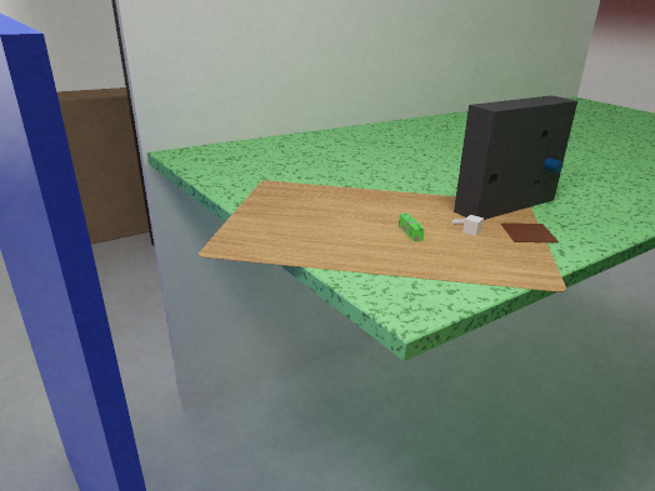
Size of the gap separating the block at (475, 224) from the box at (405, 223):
8.0 cm
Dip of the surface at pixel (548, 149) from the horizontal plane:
90 degrees
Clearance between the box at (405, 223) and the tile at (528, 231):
14.8 cm
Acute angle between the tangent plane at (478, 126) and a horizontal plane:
90 degrees
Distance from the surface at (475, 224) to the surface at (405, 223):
11.4 cm
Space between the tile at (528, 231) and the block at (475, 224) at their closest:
4.2 cm
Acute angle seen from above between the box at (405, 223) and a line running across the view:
74 degrees
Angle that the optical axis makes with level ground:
25 degrees
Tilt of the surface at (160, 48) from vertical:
0 degrees
